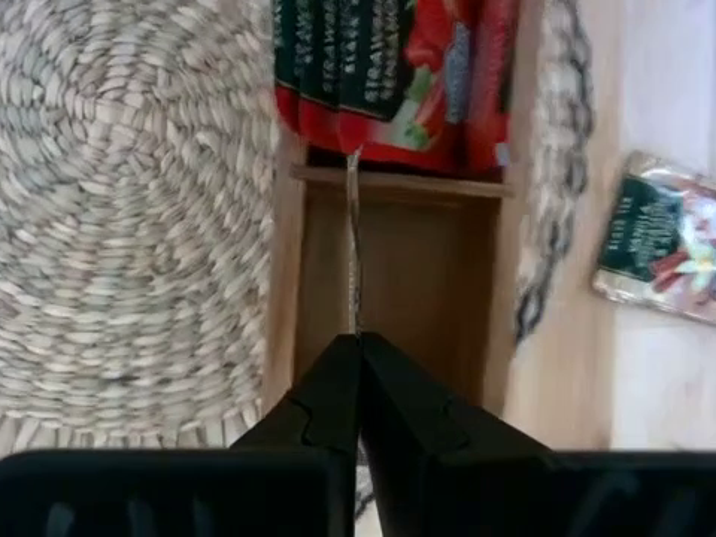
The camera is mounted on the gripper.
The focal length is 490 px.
Could you tell me the width of the dark-green label at x=643, y=239?
A. 0.6in
B. 1.2in
Answer: B. 1.2in
Estimate how far from the lens the dark-green label at x=643, y=239 is.
A. 5.5in
B. 12.4in
C. 18.8in
D. 8.2in
Answer: D. 8.2in
